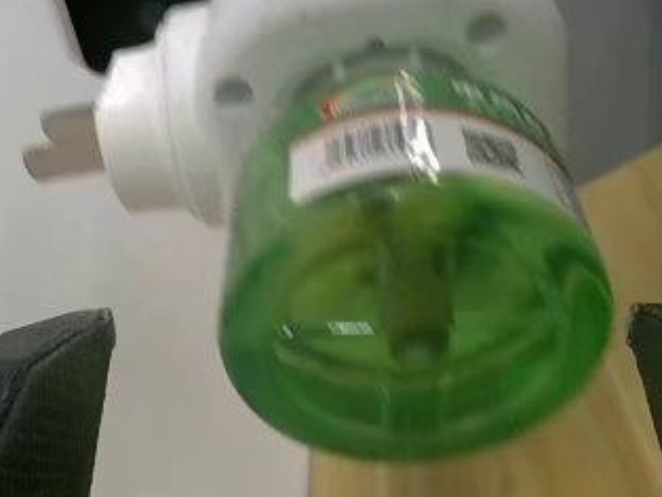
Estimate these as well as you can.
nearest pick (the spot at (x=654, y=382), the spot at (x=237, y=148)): The spot at (x=654, y=382).
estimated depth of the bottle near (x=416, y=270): 9.5 cm.
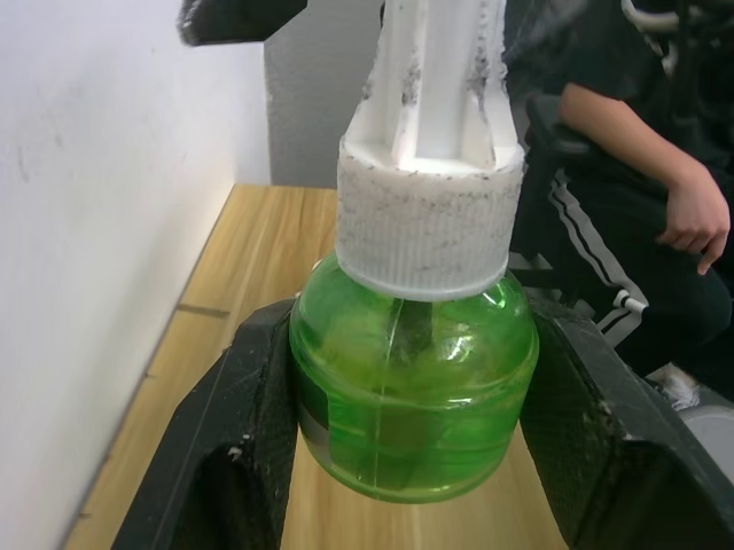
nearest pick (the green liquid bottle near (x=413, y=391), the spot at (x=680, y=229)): The green liquid bottle near (x=413, y=391).
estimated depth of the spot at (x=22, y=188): 20.7 cm.
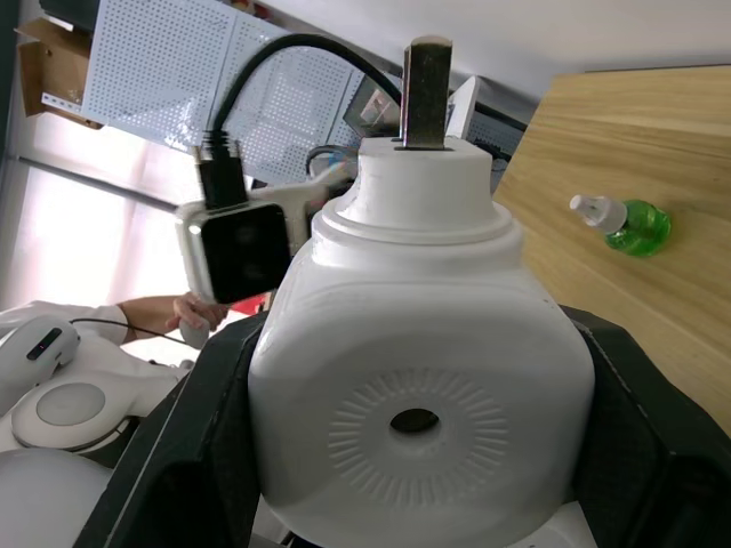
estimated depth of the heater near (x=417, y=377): 6.8 cm.
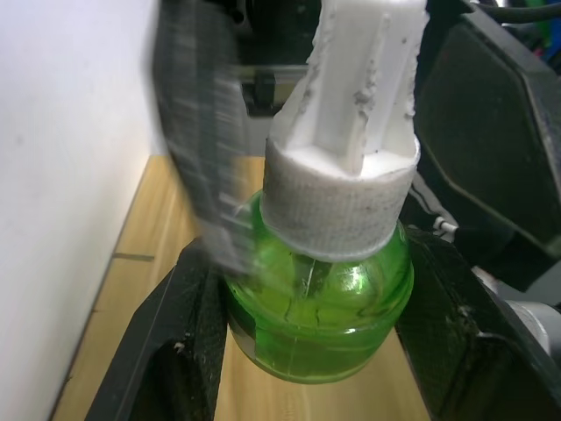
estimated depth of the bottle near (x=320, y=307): 6.4 cm.
